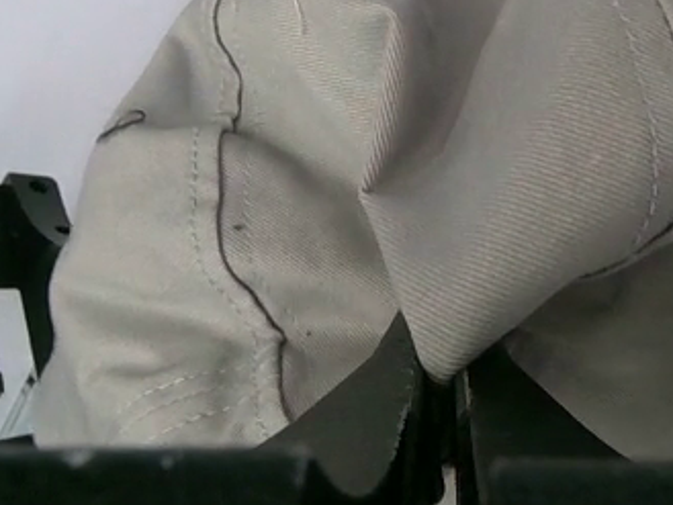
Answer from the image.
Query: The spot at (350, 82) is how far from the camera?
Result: 152 mm, roughly.
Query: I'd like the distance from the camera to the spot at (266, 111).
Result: About 171 mm.
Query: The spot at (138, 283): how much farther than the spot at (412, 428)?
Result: Close to 95 mm.
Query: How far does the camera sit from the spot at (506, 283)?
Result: It's about 108 mm away.
